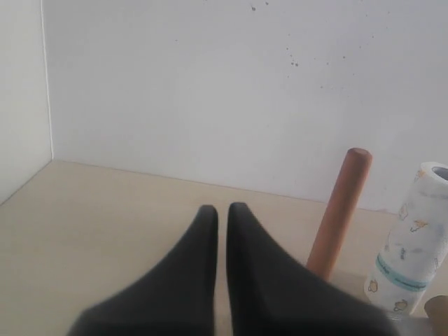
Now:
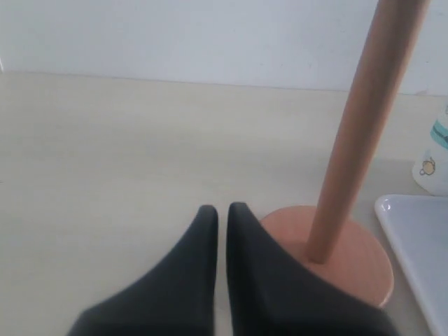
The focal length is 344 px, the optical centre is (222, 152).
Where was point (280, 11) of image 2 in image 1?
[275, 142]
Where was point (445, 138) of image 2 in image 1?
[384, 268]
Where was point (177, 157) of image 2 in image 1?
hidden
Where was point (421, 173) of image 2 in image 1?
[369, 289]
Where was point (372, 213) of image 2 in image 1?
hidden
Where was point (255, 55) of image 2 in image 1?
[254, 169]
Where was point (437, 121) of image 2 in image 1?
[379, 253]
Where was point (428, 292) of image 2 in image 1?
out of view
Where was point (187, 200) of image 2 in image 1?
hidden
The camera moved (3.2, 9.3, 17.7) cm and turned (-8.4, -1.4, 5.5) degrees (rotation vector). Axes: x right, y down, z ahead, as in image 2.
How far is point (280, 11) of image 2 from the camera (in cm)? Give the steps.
Same point in image 1: (275, 142)
Lens distortion: small
With the camera's turn undone = (275, 142) rotated by (8.4, 1.4, -5.5) degrees = (281, 85)
Shift in y = 85 - 11 = 74 px
Pixels from centre = 85 - 152 = -67 px
Depth = (focal length × move down - pixels from centre × move ahead) / shift = (344 × 9.3 - (-67) × 17.7) / 74 = (3199.2 - (-1185.9)) / 74 = 4385.1 / 74 = 59.3 cm
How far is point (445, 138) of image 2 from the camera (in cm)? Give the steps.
Same point in image 1: (384, 268)
Lens distortion: small
With the camera's turn undone = (384, 268) rotated by (8.4, 1.4, -5.5) degrees = (396, 199)
Shift in y = 199 - 138 = 61 px
Pixels from centre = 199 - 152 = 47 px
Depth = (focal length × move down - pixels from centre × move ahead) / shift = (344 × 9.3 - 47 × 17.7) / 61 = (3199.2 - 831.9) / 61 = 2367.3 / 61 = 38.8 cm
